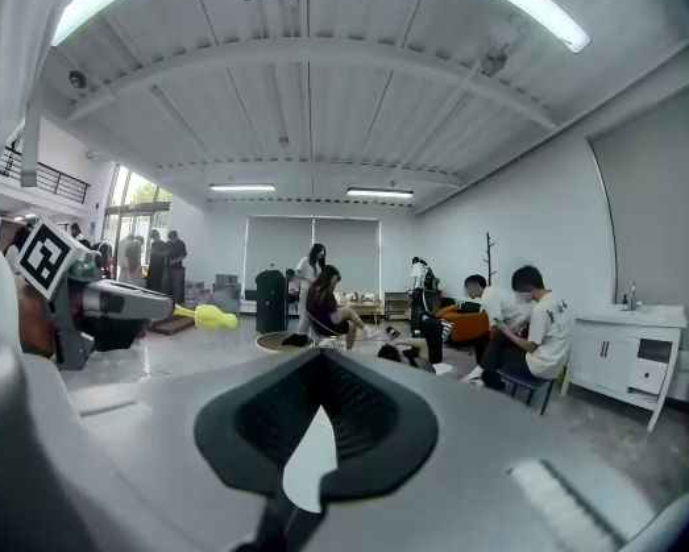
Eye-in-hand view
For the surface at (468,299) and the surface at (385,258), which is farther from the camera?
The surface at (385,258)
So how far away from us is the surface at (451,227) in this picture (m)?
Approximately 3.86 metres
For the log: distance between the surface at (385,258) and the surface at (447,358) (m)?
Approximately 3.07 metres
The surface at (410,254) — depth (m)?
Approximately 5.21 metres
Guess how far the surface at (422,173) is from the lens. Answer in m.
Approximately 3.06 metres
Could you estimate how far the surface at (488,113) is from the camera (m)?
Approximately 1.58 metres
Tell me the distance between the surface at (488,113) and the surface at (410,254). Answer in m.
Approximately 3.83 metres
